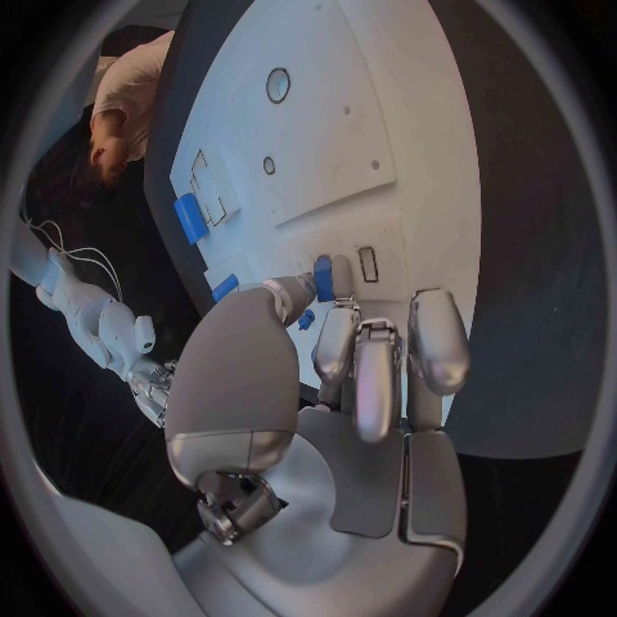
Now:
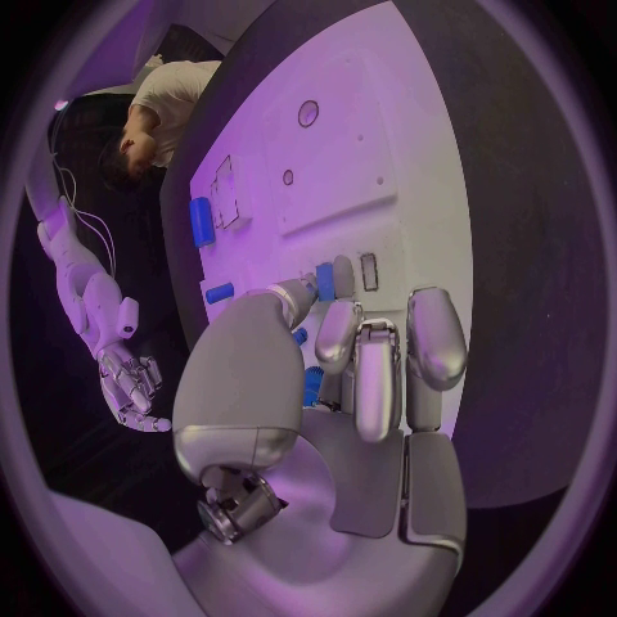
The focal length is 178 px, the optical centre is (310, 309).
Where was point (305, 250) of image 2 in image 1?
[300, 242]
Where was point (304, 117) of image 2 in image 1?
[274, 91]
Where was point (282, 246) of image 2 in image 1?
[276, 236]
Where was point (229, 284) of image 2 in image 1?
[232, 276]
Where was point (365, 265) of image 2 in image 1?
[364, 258]
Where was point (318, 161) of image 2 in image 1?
[299, 144]
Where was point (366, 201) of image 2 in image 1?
[361, 190]
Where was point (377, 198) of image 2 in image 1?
[372, 186]
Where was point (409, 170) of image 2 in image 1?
[409, 148]
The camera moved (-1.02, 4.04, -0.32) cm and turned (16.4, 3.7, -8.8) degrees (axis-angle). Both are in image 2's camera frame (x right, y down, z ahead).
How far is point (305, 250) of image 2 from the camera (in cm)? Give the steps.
In image 1: (300, 242)
Lens distortion: too large to triangulate
Depth ~ 16.4 cm
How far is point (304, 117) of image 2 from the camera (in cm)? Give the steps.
In image 1: (274, 91)
Lens distortion: too large to triangulate
Depth ~ 13.0 cm
